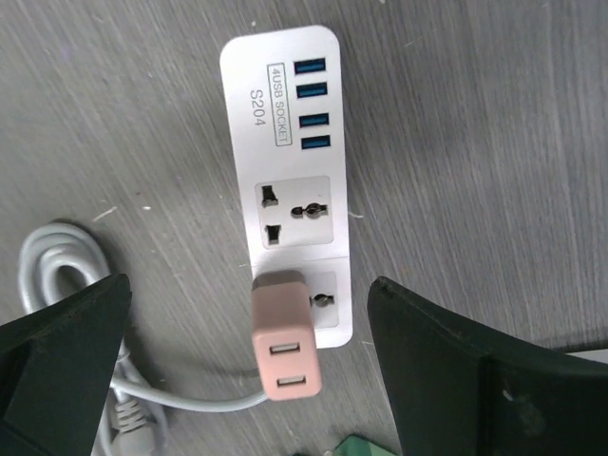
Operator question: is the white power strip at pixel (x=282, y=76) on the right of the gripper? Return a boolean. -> true
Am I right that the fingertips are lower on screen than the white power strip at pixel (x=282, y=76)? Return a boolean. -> True.
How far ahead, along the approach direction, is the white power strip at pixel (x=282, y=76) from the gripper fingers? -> About 7 centimeters.
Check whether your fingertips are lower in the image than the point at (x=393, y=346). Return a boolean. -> False.
